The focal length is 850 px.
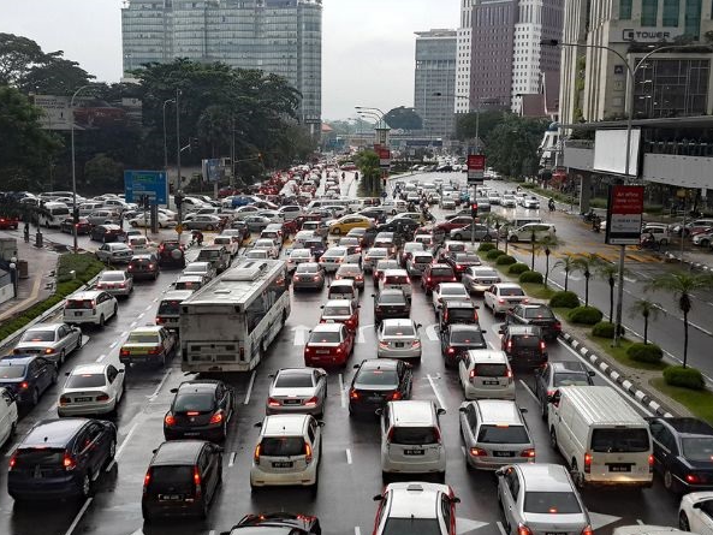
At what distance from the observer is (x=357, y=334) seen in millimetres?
33090

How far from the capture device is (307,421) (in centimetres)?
1807

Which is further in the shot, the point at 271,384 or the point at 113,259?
the point at 113,259

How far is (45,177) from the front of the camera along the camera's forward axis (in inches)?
2676

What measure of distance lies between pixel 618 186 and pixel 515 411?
12.5 meters

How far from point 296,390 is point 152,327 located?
27.9 ft

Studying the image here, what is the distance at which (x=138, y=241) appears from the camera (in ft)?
180

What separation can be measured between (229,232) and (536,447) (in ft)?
124

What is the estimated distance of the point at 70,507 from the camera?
1736 centimetres

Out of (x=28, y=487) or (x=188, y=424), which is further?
(x=188, y=424)

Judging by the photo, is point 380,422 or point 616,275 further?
point 616,275

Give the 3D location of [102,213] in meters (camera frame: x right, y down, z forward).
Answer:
(-20.47, -4.36, 69.10)

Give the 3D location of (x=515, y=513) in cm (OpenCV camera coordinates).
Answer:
(276, 429, 1481)

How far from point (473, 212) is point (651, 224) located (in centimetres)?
1648

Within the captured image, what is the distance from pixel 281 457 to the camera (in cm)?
1731

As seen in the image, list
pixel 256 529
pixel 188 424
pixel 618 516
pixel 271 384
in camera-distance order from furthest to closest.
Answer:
pixel 271 384 → pixel 188 424 → pixel 618 516 → pixel 256 529

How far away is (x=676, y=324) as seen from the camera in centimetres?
3498

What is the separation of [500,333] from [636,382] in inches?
298

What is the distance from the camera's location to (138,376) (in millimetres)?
27678

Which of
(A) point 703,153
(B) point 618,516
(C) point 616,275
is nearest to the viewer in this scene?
(B) point 618,516

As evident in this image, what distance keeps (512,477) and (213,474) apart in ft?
20.0

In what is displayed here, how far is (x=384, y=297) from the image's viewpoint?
34.5m

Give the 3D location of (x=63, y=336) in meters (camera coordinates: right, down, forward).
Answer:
(-10.06, 2.35, 29.37)
